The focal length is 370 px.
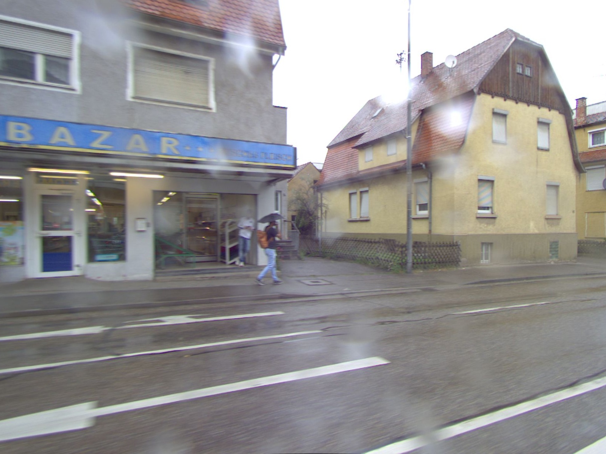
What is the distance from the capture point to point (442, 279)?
11.6 m

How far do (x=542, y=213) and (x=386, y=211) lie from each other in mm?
7582

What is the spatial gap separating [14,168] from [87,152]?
8.60 ft

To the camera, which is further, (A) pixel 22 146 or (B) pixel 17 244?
(B) pixel 17 244

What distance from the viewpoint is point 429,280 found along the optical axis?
1129 cm

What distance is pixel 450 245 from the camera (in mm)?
14975

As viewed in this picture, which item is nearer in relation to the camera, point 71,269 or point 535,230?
point 71,269

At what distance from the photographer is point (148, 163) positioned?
8832 mm

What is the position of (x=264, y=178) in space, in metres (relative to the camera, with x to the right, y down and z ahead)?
(-1.15, -1.44, 11.48)

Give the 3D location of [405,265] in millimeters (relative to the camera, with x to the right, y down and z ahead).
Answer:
(3746, 1345, 13478)

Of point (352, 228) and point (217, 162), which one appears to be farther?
point (352, 228)

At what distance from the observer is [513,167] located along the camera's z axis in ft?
55.8

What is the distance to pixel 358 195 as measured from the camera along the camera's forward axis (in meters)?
21.6

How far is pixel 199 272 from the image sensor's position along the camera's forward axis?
10417 mm

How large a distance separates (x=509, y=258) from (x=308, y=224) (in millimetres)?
10880

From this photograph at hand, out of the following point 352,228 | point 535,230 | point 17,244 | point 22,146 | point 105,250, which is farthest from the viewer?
point 352,228

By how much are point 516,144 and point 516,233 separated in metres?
3.98

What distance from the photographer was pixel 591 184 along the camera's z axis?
83.6ft

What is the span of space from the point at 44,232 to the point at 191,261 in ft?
11.7

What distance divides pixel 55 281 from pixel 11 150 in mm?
2906

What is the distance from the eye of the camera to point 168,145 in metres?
9.07

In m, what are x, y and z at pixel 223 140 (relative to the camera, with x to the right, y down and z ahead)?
(-2.03, -2.14, 9.65)

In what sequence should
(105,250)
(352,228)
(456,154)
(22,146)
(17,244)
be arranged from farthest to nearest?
(352,228) > (456,154) > (105,250) > (17,244) > (22,146)
